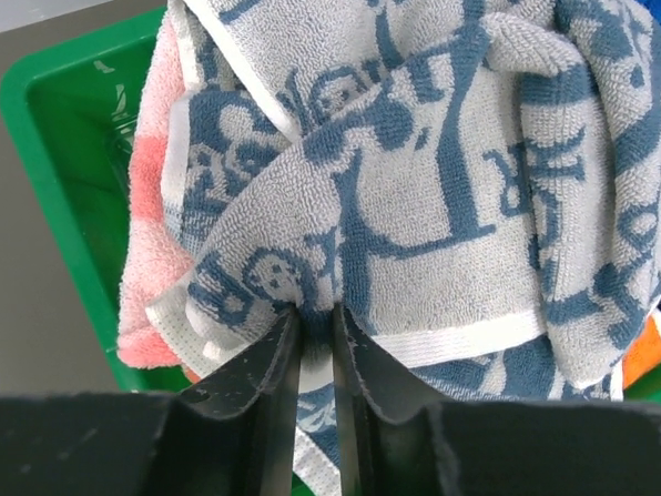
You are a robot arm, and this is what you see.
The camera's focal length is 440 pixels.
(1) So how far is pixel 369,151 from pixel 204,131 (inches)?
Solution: roughly 2.1 inches
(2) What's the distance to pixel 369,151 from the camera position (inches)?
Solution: roughly 5.0 inches
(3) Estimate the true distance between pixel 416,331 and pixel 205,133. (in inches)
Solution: roughly 3.8 inches
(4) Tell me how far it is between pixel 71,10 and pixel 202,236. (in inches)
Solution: roughly 7.5 inches
